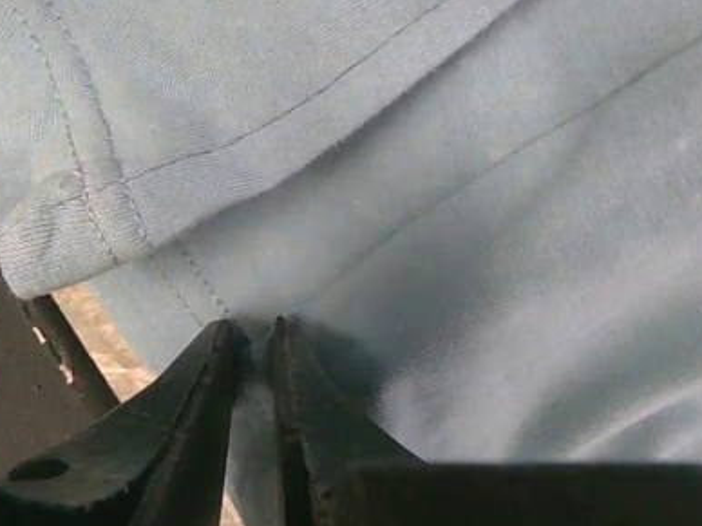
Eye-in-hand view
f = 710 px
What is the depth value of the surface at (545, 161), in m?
0.129 metres

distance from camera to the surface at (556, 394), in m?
0.142 metres

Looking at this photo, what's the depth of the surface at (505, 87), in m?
0.126 metres

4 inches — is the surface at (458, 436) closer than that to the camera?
no

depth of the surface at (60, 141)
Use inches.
4.6 inches

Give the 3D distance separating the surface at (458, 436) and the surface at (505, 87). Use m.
0.070 metres

